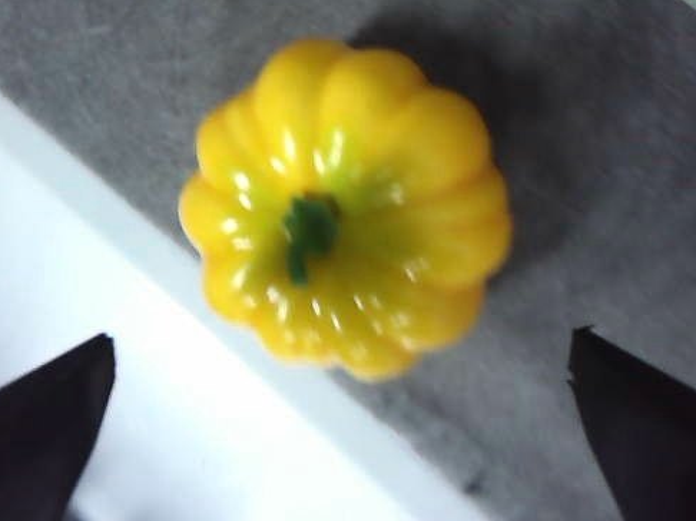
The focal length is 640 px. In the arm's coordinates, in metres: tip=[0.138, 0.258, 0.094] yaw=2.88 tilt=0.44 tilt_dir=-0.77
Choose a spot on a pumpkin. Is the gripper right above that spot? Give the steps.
Pumpkin: at (350, 211)
Going straight down, the gripper lands at: (376, 324)
Gap right in the picture ≈ -0.006 m
Gap up in the picture ≈ 0.024 m
Picture right, in the arm's axes = (cos(yaw), sin(yaw)) = (cos(2.88), sin(2.88)) = (-0.966, 0.259)
Picture up, in the arm's axes = (-sin(yaw), cos(yaw)) = (-0.259, -0.966)
Move = gap right × picture right + gap up × picture up = -0.006 × (-0.966, 0.259) + 0.024 × (-0.259, -0.966) = (0.000, -0.025) m
New position = tip + move = (0.138, 0.258) + (0.000, -0.025) = (0.138, 0.233) m
Distance to move = √(0.000² + (-0.025)²) = 0.025 m
Lined up (within 0.02 m)? 0.025 ≥ 0.02, so no
